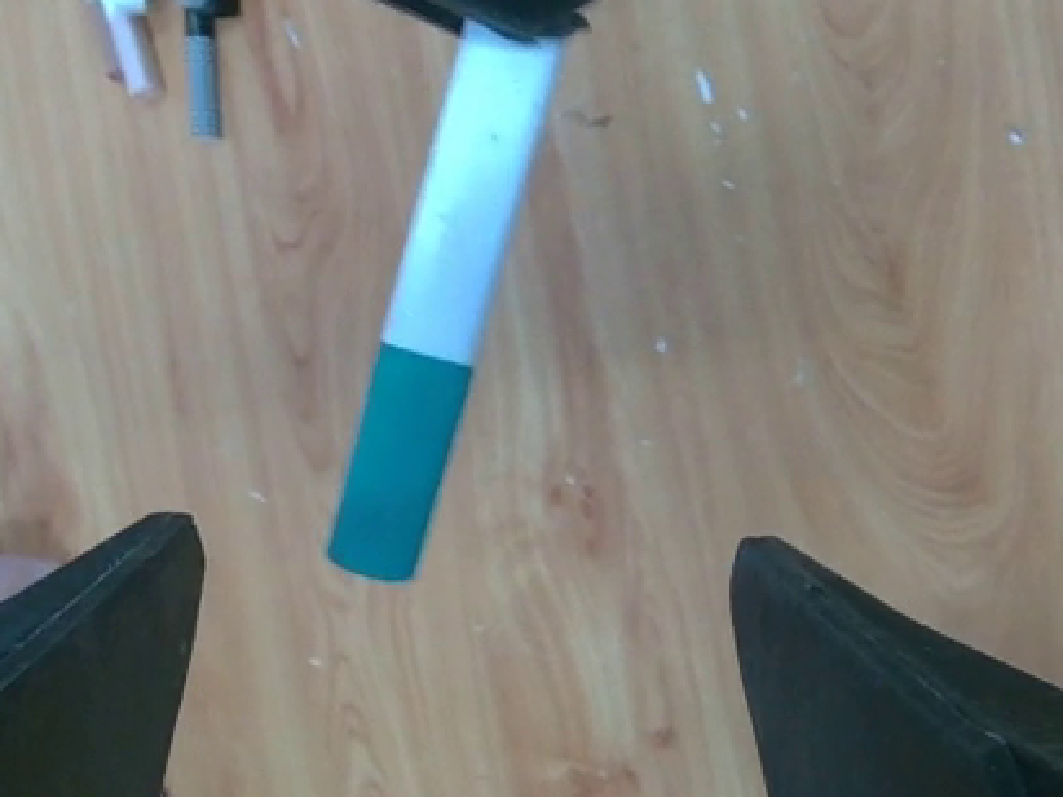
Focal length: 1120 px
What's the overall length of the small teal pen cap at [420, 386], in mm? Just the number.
29
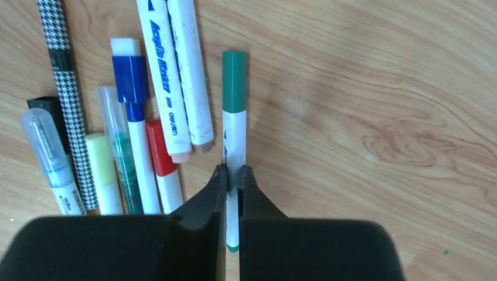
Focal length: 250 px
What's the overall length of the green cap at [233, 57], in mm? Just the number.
30
